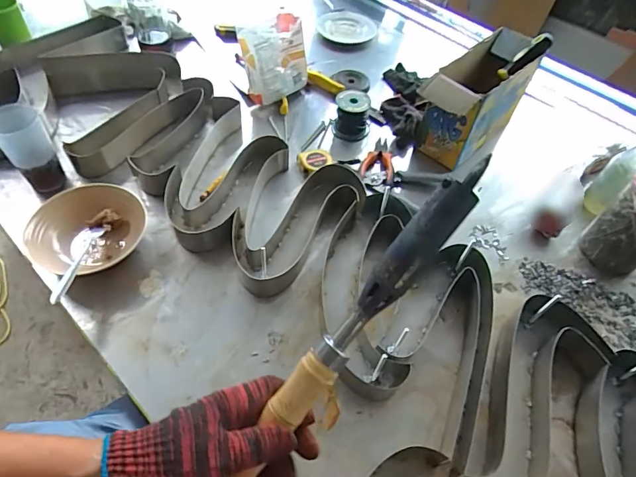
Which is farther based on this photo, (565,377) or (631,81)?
(631,81)

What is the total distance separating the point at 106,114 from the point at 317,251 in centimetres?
51.0

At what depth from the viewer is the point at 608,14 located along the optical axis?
1626 mm

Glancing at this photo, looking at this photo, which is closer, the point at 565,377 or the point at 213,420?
the point at 213,420

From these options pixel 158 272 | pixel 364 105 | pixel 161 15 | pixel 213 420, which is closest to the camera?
pixel 213 420

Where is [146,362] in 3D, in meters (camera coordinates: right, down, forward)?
(-0.230, 0.167, 0.574)

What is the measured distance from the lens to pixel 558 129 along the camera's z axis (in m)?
0.937

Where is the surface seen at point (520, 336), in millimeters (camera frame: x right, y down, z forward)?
(304, 148, 642)

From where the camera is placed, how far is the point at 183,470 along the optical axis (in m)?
0.290

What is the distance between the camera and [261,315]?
2.071 feet

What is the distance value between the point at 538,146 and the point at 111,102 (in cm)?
92.2

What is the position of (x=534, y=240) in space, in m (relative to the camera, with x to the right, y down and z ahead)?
(0.384, 0.003, 0.760)

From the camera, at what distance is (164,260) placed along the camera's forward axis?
26.91 inches

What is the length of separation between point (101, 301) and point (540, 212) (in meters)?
0.741

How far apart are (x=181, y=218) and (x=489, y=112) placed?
1.942 feet

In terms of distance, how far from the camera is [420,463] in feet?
1.714

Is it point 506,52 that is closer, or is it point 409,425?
point 409,425

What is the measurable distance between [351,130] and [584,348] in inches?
22.25

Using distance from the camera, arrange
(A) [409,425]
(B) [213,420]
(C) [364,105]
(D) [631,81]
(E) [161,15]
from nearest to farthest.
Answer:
(B) [213,420] < (A) [409,425] < (C) [364,105] < (E) [161,15] < (D) [631,81]

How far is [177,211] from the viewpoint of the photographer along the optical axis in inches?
29.00

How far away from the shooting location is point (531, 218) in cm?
77.0

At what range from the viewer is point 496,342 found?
0.630m

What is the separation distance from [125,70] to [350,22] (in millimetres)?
568
